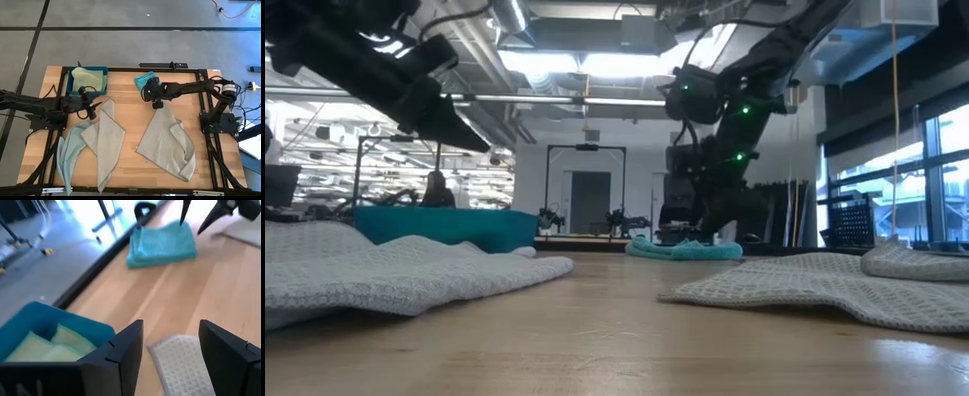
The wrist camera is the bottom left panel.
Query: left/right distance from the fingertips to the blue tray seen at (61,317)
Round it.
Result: left 15 cm
